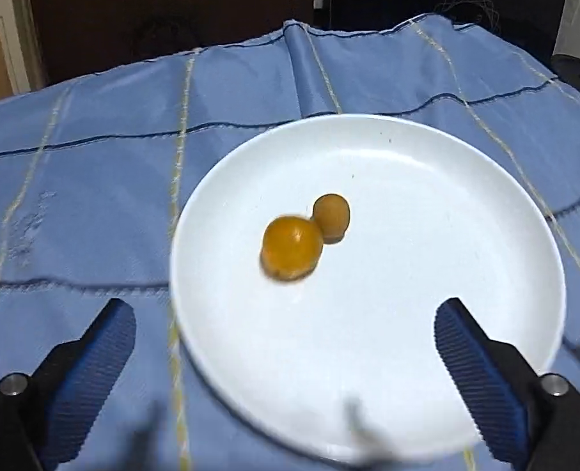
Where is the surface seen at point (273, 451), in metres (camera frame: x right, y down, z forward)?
(-0.009, 0.120, 0.194)

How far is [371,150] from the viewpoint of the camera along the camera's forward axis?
0.312 metres

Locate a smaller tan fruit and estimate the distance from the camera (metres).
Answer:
(332, 216), 0.253 metres

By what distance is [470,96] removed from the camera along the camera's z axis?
39.1 cm

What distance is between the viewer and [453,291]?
0.247 metres

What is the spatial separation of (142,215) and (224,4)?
948 mm

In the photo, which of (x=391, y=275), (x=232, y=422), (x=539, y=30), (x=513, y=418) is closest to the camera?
(x=513, y=418)

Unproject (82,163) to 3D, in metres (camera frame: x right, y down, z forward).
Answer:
(-0.193, -0.063, 0.325)

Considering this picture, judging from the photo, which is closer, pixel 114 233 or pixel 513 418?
pixel 513 418

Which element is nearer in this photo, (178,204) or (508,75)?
(178,204)

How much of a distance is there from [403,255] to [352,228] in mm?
42

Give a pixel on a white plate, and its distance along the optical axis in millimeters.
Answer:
[418, 384], 211 millimeters

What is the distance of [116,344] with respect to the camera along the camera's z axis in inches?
4.03

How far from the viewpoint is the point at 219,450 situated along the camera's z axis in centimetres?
19.3

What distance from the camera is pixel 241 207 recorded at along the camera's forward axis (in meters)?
0.274

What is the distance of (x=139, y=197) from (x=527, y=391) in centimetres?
29.5

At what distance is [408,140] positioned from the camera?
0.306 metres

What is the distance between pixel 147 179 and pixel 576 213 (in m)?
0.385

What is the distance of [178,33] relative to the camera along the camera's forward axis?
1.006 metres
